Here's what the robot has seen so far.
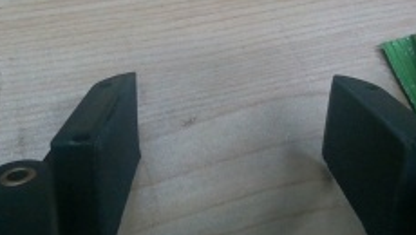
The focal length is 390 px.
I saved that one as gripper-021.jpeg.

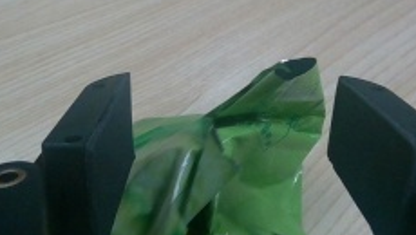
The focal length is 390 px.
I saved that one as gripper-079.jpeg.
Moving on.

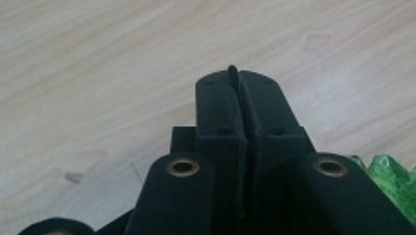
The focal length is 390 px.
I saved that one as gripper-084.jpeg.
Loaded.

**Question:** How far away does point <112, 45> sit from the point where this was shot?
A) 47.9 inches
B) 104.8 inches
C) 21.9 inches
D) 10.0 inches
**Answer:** D)

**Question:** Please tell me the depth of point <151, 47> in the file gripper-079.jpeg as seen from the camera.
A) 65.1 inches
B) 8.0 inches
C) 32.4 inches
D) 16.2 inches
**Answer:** B)

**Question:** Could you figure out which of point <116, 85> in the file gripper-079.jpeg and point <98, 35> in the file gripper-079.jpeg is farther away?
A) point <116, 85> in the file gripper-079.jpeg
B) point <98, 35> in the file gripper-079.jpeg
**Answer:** B)

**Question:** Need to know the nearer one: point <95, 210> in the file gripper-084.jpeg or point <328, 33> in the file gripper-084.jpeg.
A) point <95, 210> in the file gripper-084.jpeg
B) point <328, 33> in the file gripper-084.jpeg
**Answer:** A)

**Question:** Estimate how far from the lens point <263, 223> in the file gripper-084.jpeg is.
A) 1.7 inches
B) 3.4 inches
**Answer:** B)

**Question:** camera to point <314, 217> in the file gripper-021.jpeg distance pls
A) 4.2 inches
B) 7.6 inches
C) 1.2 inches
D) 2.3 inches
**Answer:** A)

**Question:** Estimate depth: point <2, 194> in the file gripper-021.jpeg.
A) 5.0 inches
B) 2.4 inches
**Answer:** B)

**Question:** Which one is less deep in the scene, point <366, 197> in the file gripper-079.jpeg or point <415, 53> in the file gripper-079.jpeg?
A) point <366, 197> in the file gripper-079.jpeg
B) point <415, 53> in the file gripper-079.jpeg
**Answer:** A)

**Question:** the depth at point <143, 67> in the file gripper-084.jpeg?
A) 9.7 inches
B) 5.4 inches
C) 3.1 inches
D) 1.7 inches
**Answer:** A)

